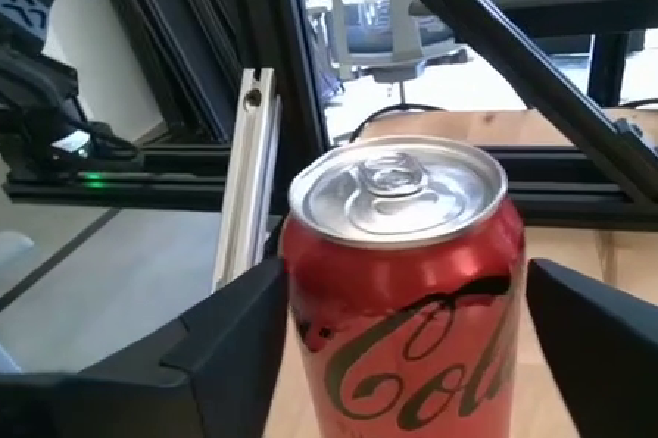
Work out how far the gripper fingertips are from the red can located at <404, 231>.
1.8 cm
